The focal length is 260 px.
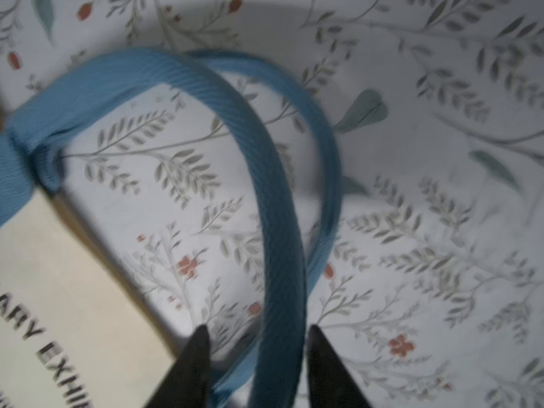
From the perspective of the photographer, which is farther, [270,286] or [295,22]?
[295,22]

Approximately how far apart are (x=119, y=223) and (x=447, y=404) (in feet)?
0.751

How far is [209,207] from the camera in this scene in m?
0.153

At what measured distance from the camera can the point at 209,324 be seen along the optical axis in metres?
0.163

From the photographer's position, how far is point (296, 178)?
0.492 feet

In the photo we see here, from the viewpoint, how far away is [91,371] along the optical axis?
6.54 inches

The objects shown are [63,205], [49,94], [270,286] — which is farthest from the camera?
[63,205]

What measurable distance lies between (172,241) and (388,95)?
0.148 metres

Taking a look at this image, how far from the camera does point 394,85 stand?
142 mm

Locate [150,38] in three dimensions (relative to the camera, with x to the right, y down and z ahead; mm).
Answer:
(-69, -88, 139)

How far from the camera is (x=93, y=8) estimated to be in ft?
0.448

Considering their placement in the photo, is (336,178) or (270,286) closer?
(270,286)

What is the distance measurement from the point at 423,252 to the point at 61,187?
22.0 centimetres

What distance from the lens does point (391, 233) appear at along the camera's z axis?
0.507 ft

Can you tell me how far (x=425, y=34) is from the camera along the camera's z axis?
13.8cm

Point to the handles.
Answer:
(261, 206)

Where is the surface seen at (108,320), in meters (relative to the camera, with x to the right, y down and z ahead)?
(-0.104, 0.069, 0.162)

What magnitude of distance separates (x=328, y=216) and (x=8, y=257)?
197 millimetres
